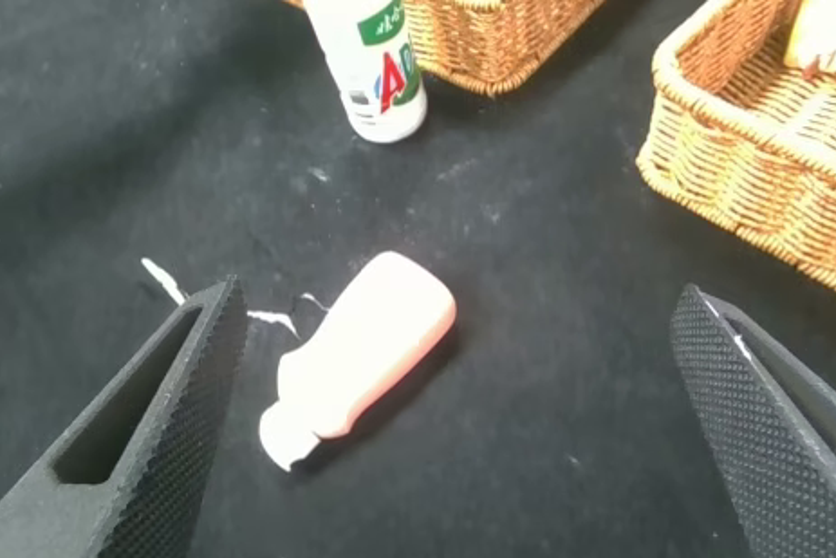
How wide does the bottle near [389, 318] measure?
a: 45 millimeters
b: 21 millimeters
Answer: a
Measure longest side of the bottle near [389, 318].
a: 52 millimeters
b: 35 millimeters
c: 78 millimeters
d: 116 millimeters
Answer: d
